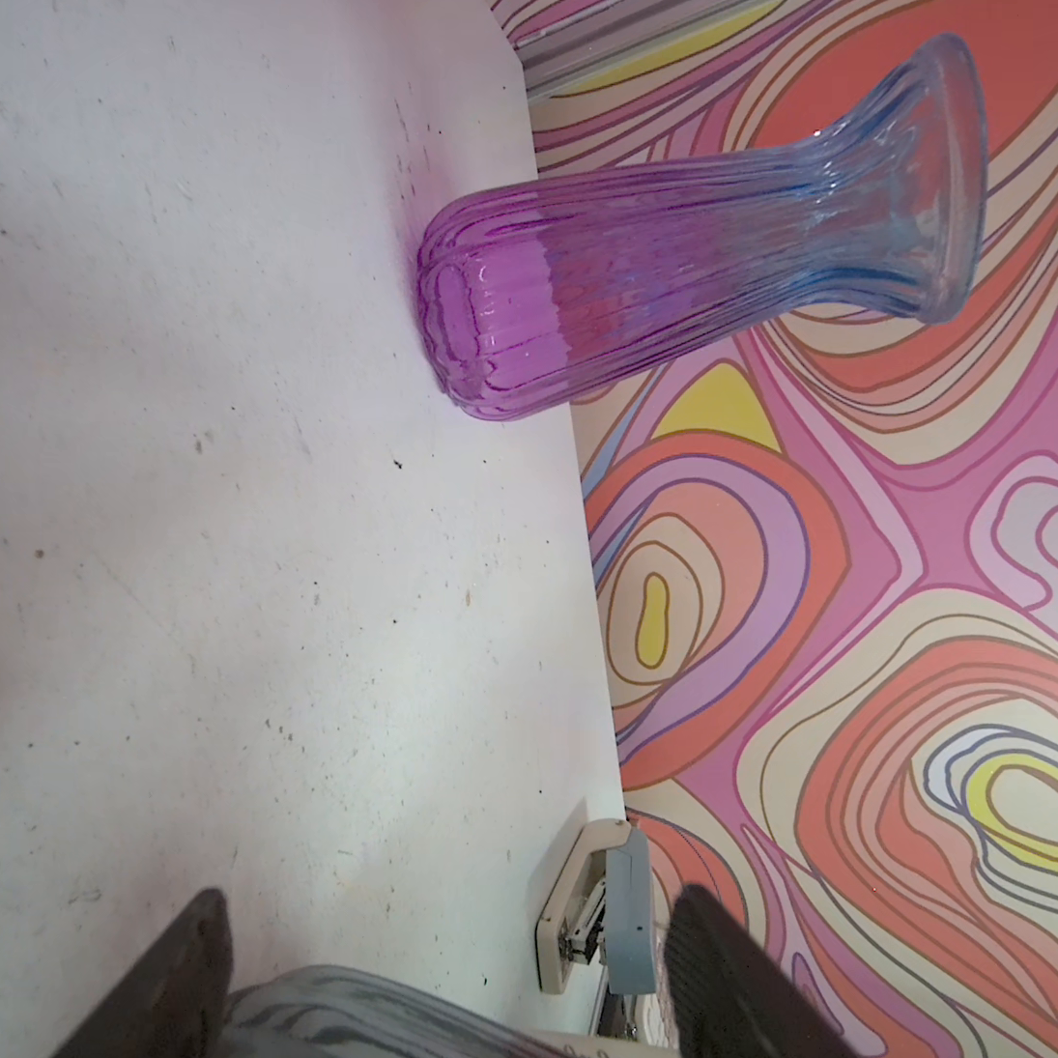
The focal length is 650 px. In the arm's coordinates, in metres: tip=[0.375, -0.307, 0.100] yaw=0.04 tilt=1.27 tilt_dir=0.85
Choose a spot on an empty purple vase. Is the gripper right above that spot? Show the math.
Empty purple vase: pixel (673, 250)
Spot straight below the gripper: (46, 894)
Offset right in the image ≈ 0.159 m
Offset up in the image ≈ 0.226 m
Image right, in the arm's axes = (cos(yaw), sin(yaw)) = (cos(0.04), sin(0.04)) = (0.999, 0.040)
Image up, in the arm's axes = (-sin(yaw), cos(yaw)) = (-0.040, 0.999)
Move = offset right × image right + offset up × image up = 0.159 × (0.999, 0.040) + 0.226 × (-0.040, 0.999) = (0.150, 0.232) m
Target = tip + move = (0.375, -0.307) + (0.150, 0.232) = (0.525, -0.075) m
Length of the move = √(0.150² + 0.232²) = 0.276 m
Lined up (within 0.02 m)? 0.276 ≥ 0.02, so no
